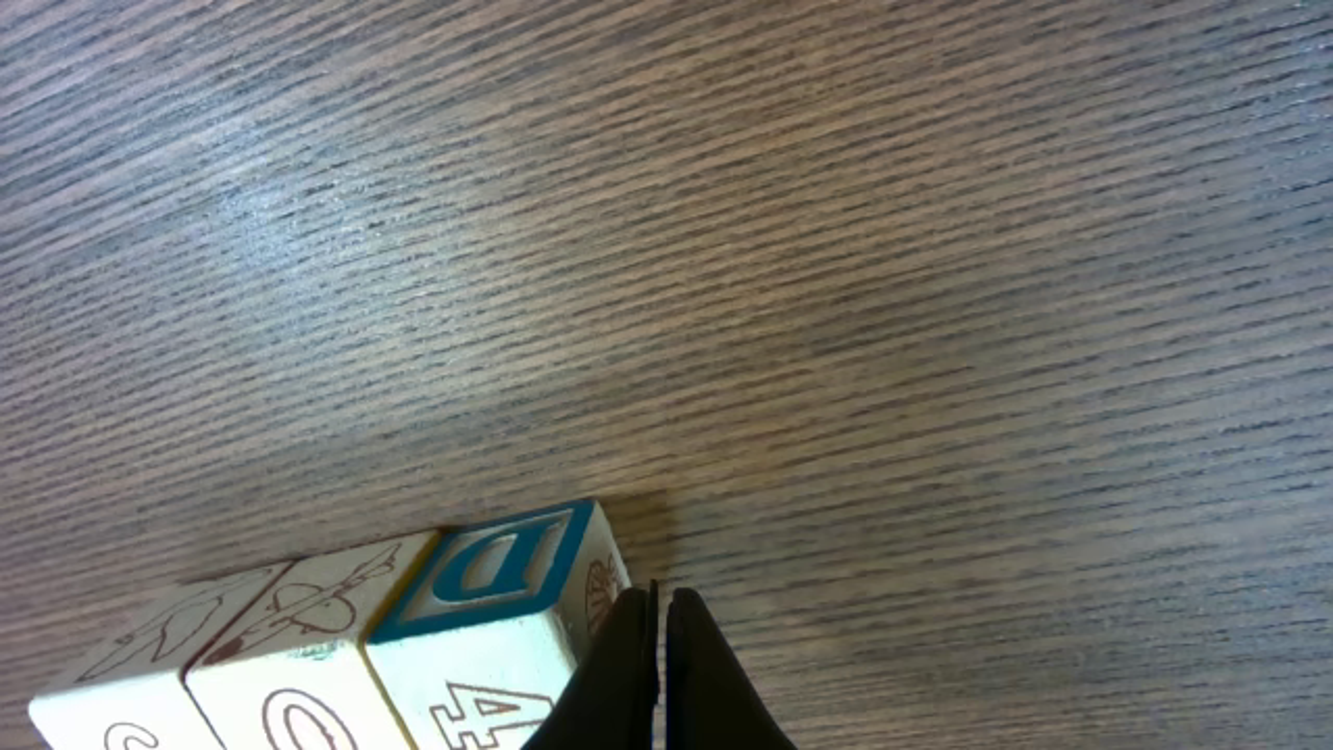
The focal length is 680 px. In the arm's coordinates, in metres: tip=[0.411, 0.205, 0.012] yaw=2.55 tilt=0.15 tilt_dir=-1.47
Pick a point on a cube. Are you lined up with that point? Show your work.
Cube: pixel (484, 636)
Going straight down, the gripper lands at: (672, 536)
Offset right in the image ≈ -0.022 m
Offset up in the image ≈ 0.001 m
Image right, in the arm's axes = (cos(yaw), sin(yaw)) = (cos(2.55), sin(2.55)) = (-0.830, 0.558)
Image up, in the arm's axes = (-sin(yaw), cos(yaw)) = (-0.558, -0.830)
Move = offset right · image right + offset up · image up = -0.022 · (-0.830, 0.558) + 0.001 · (-0.558, -0.830) = (0.018, -0.013) m
Goal = tip + move = (0.411, 0.205) + (0.018, -0.013) = (0.429, 0.192) m
Distance to move = √(0.018² + (-0.013)²) = 0.022 m
Lined up (within 0.02 m)? 0.022 ≥ 0.02, so no
